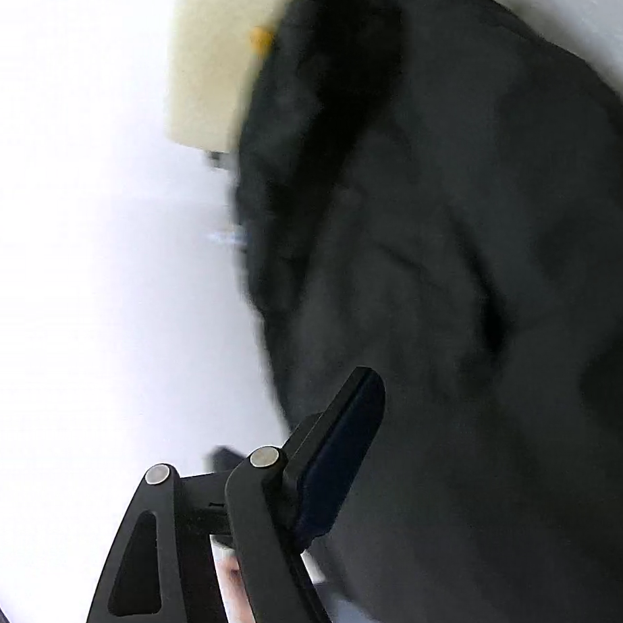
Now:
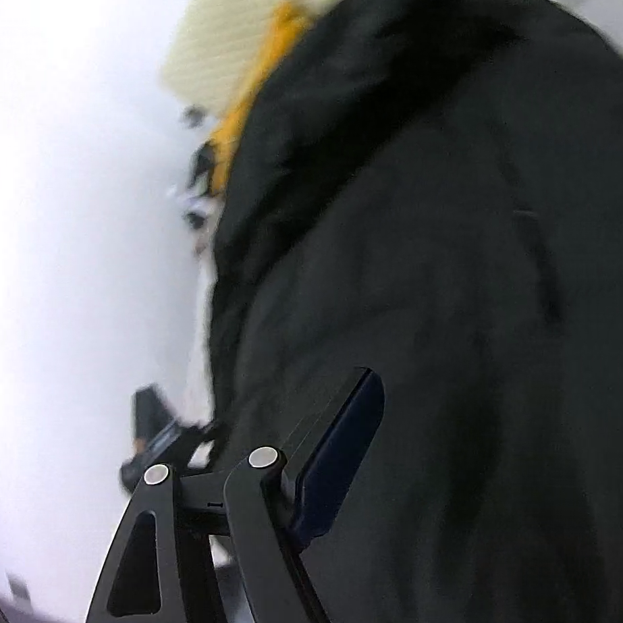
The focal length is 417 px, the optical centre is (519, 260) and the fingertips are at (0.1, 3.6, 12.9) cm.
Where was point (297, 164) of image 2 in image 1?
[282, 204]
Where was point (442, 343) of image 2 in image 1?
[413, 373]
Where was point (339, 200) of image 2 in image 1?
[325, 227]
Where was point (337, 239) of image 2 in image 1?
[327, 273]
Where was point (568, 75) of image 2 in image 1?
[466, 55]
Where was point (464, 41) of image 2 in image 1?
[381, 39]
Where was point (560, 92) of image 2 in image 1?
[461, 76]
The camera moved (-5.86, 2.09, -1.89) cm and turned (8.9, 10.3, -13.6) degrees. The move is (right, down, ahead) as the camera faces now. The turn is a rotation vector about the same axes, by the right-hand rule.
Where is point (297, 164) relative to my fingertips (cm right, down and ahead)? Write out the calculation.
Same point in image 1: (282, 204)
Lens distortion: large, but it mostly cancels out here
Corrected for the turn = (282, 204) rotated by (-8.9, -10.3, 13.6) degrees = (193, 196)
Shift in x = 193 - 297 = -104 px
Pixels from centre = 193 - 519 = -326 px
Depth = (focal length · move right - pixels from centre · move ahead) / shift = (417 · (-5.86) - (-326) · (-1.89)) / (-104) = (-2443.62 - 616.14) / (-104) = -3059.76 / (-104) = 29.4 cm
Right of the camera ≈ -17.8 cm
Down from the camera ≈ -7.7 cm
Offset = (right, down, depth) - fingertips = (-17.8, -7.7, 29.4) - (0.1, 3.6, 12.9) = (-17.9, -11.3, 16.5) cm
Between the fingers? no
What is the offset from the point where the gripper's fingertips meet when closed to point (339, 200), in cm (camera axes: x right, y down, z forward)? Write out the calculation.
Same point in image 1: (325, 227)
Lens distortion: large, but it mostly cancels out here
Corrected for the turn = (325, 227) rotated by (-8.9, -10.3, 13.6) degrees = (235, 233)
Shift in x = 235 - 339 = -104 px
Pixels from centre = 235 - 519 = -284 px
Depth = (focal length · move right - pixels from centre · move ahead) / shift = (417 · (-5.86) - (-284) · (-1.89)) / (-104) = (-2443.62 - 536.76) / (-104) = -2980.38 / (-104) = 28.7 cm
Right of the camera ≈ -13.3 cm
Down from the camera ≈ -4.5 cm
Offset = (right, down, depth) - fingertips = (-13.3, -4.5, 28.7) - (0.1, 3.6, 12.9) = (-13.4, -8.1, 15.8) cm
Between the fingers? no
